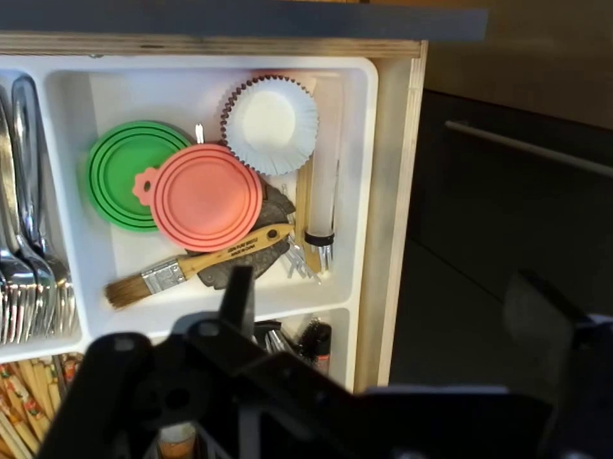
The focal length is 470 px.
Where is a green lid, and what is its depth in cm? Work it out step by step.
Location: (129, 174)
Edges: (110, 221), (150, 121)
Size in the image = √((150 - 110)² + (221 - 121)²) = 108 px
Physical size ≈ 8.9 cm
Depth = focal length × physical size / size in the image = 470 × 8.9 / 108 = 38.7 cm
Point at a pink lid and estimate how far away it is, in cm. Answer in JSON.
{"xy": [205, 196], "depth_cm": 39.7}
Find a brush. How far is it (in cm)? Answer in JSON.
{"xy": [198, 262], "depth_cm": 41.0}
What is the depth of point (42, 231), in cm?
36.8
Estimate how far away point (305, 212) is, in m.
0.434
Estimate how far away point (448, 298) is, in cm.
82.0
